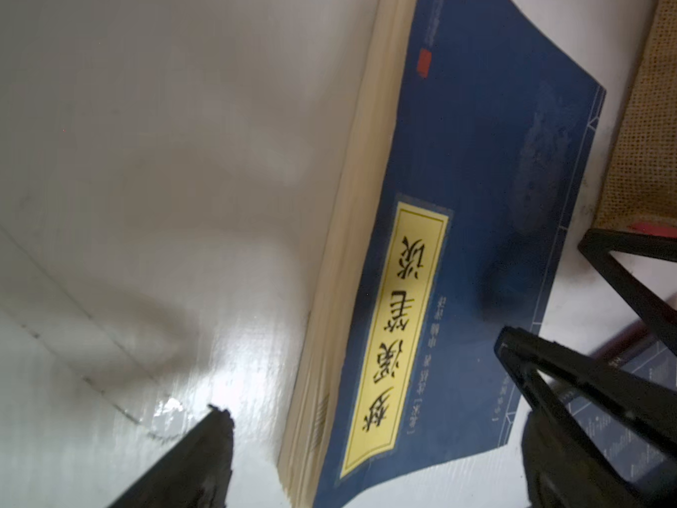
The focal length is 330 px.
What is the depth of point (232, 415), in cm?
11.9
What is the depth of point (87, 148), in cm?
8.7
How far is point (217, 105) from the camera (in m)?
0.099
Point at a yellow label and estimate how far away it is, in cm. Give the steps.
Position in the image: (414, 247)
Edge pixels: (366, 460), (423, 209)
Size in pixels = √((423 - 366)² + (460 - 209)²) = 257 px
Physical size ≈ 10.5 cm
Distance = focal length · physical size / size in pixels = 330 · 10.5 / 257 = 13.5 cm
